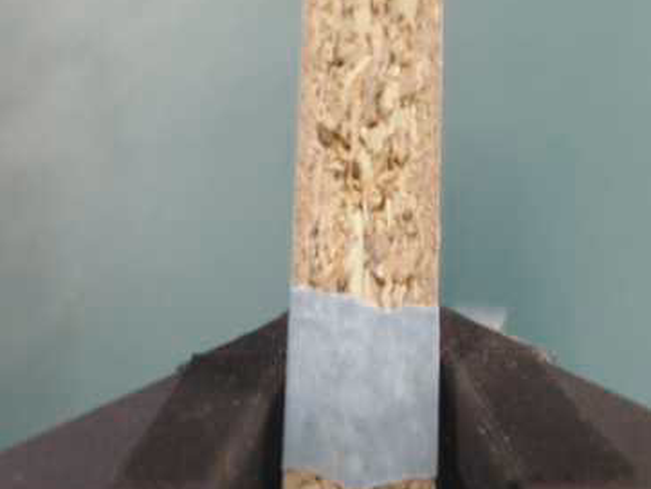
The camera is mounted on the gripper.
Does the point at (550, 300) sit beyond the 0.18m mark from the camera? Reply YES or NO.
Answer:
YES
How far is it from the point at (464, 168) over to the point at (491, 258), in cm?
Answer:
Roughly 2.4cm
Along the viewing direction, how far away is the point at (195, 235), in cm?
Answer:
Roughly 26.5cm
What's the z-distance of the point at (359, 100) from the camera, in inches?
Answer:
Roughly 4.8in
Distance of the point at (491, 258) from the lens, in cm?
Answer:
Roughly 26.4cm
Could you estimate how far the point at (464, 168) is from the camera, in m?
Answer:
Roughly 0.273m
